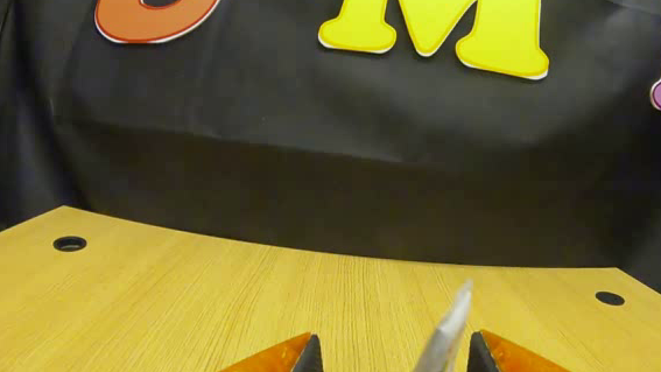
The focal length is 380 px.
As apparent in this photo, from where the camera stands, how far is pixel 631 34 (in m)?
0.428

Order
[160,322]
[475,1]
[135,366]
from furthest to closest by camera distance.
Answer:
[475,1] > [160,322] > [135,366]

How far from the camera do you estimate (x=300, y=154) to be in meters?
0.514

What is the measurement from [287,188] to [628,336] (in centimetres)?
51.0

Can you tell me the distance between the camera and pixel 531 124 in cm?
47.6

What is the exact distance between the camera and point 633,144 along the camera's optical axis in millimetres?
467

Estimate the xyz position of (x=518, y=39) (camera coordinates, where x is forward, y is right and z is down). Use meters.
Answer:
(0.451, 0.261, -0.247)

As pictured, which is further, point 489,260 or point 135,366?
point 489,260

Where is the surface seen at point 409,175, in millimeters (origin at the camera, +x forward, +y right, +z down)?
(510, 110, -17)

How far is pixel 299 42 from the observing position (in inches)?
19.20

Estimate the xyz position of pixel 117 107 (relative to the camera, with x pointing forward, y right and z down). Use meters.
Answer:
(0.509, -0.343, -0.137)

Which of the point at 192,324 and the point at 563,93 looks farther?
the point at 563,93

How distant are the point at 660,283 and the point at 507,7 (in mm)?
679

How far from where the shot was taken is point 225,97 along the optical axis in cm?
50.4

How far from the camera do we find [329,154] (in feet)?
1.678

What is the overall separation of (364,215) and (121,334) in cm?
36.4

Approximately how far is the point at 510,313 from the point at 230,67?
523 mm

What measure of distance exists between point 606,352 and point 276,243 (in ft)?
1.531

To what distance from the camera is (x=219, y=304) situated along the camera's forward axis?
14.18 inches

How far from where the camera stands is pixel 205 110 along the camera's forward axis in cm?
50.8

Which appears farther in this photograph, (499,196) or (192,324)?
(499,196)

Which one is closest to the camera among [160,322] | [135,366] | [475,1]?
[135,366]

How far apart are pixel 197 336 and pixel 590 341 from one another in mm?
414
